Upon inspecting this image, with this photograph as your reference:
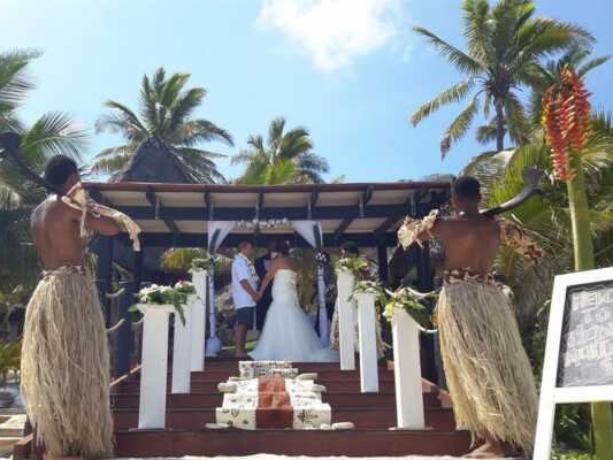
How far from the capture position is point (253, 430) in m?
4.20

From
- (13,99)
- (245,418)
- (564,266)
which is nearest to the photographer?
(245,418)

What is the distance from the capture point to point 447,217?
4.24m

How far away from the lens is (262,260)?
386 inches

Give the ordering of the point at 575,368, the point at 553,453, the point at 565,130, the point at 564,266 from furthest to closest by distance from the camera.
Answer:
the point at 564,266 > the point at 553,453 > the point at 565,130 > the point at 575,368

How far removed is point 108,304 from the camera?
365 inches

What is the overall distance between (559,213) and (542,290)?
1106mm

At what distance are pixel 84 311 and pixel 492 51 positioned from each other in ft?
54.6

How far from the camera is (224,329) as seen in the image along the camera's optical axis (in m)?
19.7

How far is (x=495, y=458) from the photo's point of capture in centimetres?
373

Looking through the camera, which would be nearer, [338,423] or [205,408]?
[338,423]

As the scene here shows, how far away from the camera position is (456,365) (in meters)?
3.96

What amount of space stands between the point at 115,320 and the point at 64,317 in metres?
7.50

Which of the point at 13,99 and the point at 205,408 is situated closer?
the point at 205,408

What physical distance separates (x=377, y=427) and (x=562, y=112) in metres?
3.07

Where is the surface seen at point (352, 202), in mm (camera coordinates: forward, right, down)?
(8426, 619, -365)

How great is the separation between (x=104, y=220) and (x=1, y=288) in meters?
11.6

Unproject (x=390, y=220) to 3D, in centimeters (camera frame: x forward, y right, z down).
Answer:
(895, 120, -14)

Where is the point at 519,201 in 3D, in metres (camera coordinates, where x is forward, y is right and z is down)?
(4.12, 1.39, -0.18)

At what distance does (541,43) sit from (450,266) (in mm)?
15627

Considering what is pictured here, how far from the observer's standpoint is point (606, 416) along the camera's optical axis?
2858mm

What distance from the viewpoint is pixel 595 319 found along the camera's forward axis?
2.59 meters

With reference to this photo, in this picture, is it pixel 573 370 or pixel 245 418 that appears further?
pixel 245 418
